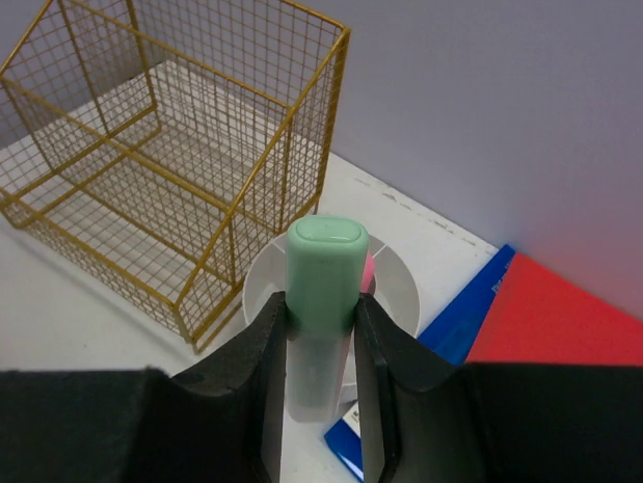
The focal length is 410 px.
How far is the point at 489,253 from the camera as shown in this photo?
496mm

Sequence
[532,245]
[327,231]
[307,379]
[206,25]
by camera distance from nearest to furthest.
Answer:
[327,231]
[307,379]
[532,245]
[206,25]

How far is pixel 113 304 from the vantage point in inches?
16.09

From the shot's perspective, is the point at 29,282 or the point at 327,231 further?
the point at 29,282

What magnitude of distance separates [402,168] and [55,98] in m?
0.486

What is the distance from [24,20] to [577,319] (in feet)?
2.397

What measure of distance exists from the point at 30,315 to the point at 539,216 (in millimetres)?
532

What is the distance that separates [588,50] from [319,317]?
33.5cm

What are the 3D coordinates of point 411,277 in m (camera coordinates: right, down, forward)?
(0.079, 0.032, 0.358)

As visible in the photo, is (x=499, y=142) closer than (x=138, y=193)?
Yes

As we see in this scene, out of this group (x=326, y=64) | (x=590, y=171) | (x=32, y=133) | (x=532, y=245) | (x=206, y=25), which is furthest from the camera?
(x=206, y=25)

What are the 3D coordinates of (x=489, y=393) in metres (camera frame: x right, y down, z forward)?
(0.015, 0.013, 0.035)

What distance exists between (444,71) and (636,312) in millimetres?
342

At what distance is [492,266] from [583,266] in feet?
0.314

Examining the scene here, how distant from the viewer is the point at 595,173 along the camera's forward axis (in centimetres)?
37.9

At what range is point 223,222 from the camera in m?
0.294

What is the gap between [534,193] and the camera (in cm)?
42.9

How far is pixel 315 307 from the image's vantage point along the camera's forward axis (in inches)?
5.01

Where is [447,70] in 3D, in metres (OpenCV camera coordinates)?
(0.123, -0.168, 0.397)

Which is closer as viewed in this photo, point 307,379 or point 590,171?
point 307,379

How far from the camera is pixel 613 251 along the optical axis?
419 millimetres

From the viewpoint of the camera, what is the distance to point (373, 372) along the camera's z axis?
0.083 metres

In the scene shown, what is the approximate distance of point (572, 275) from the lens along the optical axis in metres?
0.467
